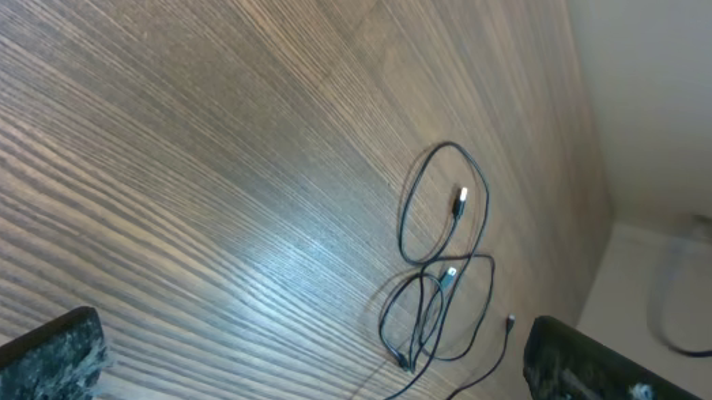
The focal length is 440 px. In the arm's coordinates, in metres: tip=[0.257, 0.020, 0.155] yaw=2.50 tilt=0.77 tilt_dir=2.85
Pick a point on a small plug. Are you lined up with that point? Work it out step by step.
Small plug: pixel (463, 192)
Going straight down, the gripper lands at: (87, 188)
Offset right in the image ≈ 0.375 m
Offset up in the image ≈ -0.062 m
Image right, in the arm's axes = (cos(yaw), sin(yaw)) = (cos(2.50), sin(2.50)) = (-0.801, 0.598)
Image up, in the arm's axes = (-sin(yaw), cos(yaw)) = (-0.598, -0.801)
Move = offset right × image right + offset up × image up = 0.375 × (-0.801, 0.598) + (-0.062) × (-0.598, -0.801) = (-0.263, 0.274) m
New position = tip + move = (0.257, 0.020) + (-0.263, 0.274) = (-0.006, 0.294) m
Distance to move = √((-0.263)² + 0.274²) = 0.380 m
Lined up (within 0.02 m)? 0.380 ≥ 0.02, so no
